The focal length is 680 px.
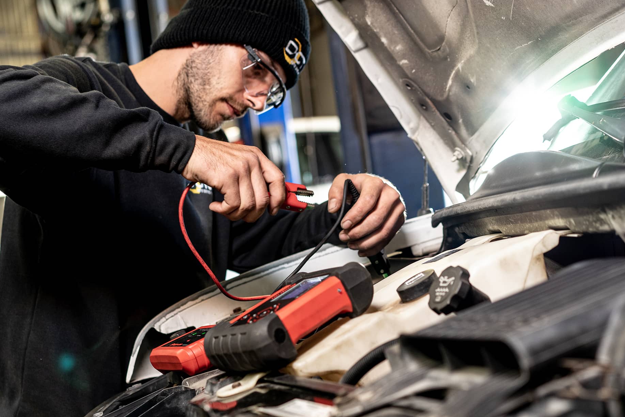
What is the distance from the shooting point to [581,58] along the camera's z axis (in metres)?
1.41

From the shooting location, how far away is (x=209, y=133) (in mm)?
1972

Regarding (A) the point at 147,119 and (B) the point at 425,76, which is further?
(B) the point at 425,76

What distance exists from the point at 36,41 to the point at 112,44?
7792mm

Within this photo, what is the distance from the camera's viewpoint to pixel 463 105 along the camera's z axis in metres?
1.66

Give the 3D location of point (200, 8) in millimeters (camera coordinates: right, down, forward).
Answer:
(-300, -533, 1837)

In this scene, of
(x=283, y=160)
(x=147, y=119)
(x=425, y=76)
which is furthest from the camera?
(x=283, y=160)

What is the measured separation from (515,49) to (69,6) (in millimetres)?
4571

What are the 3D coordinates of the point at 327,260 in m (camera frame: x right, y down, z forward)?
(0.03, 0.12, 1.53)

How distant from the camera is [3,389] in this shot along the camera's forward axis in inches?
60.3

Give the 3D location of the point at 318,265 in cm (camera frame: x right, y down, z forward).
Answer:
(1, 13, 152)

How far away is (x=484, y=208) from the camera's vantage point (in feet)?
3.81

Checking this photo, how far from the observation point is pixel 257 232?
2068mm

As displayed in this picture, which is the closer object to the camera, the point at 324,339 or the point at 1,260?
the point at 324,339

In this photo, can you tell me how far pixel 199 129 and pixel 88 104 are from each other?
74cm

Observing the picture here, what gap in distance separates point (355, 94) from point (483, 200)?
2.55m

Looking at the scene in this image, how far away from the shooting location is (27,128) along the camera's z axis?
1.19 m

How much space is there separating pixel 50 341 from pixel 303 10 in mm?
1109

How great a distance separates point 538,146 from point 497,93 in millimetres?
155

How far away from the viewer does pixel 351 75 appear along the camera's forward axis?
3.65m

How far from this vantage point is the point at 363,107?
3645mm

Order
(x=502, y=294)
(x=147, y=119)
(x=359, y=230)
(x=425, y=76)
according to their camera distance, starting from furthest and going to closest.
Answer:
(x=425, y=76) > (x=359, y=230) > (x=147, y=119) > (x=502, y=294)

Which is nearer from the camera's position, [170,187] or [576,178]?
[576,178]
